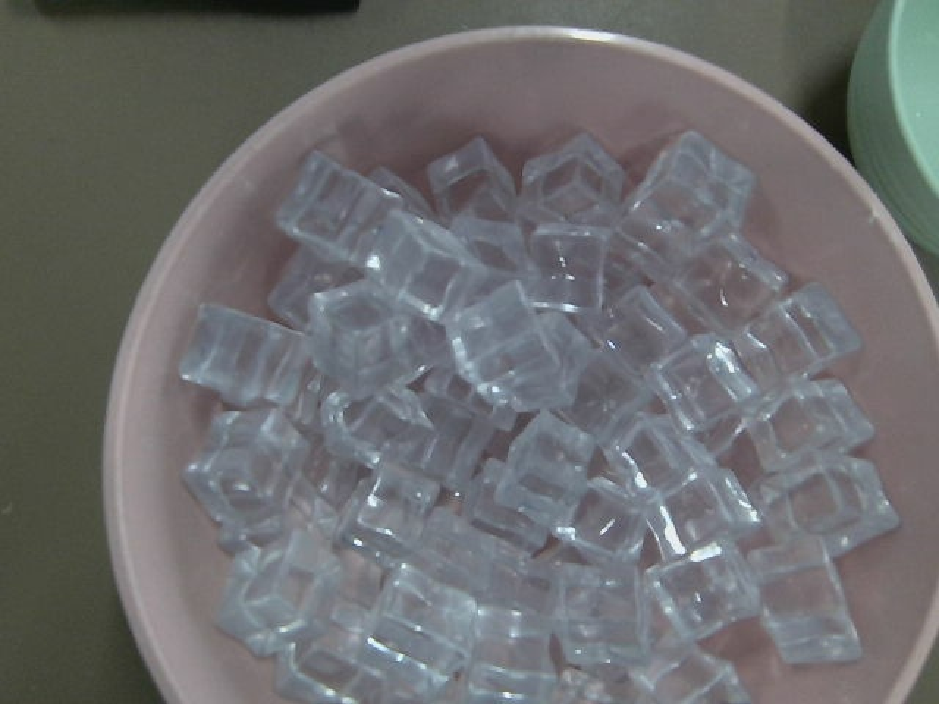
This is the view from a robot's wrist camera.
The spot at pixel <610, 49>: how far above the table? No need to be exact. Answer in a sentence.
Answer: The spot at pixel <610, 49> is 10 centimetres above the table.
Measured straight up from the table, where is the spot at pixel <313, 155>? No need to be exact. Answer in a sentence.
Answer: Relative to the table, the height of the spot at pixel <313, 155> is 9 centimetres.
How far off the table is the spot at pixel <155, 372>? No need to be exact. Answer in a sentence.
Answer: Measured up from the table, the spot at pixel <155, 372> is at 9 centimetres.
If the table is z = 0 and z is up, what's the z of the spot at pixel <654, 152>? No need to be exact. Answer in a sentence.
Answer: Measured up from the table, the spot at pixel <654, 152> is at 7 centimetres.
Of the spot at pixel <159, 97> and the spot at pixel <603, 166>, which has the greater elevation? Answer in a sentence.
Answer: Of the spot at pixel <159, 97> and the spot at pixel <603, 166>, the spot at pixel <603, 166> is higher.
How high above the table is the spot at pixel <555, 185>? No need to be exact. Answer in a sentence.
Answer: Measured up from the table, the spot at pixel <555, 185> is at 6 centimetres.
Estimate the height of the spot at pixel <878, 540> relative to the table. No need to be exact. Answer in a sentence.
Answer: Measured up from the table, the spot at pixel <878, 540> is at 8 centimetres.
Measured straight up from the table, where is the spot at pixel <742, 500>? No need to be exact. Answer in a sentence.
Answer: Relative to the table, the height of the spot at pixel <742, 500> is 7 centimetres.
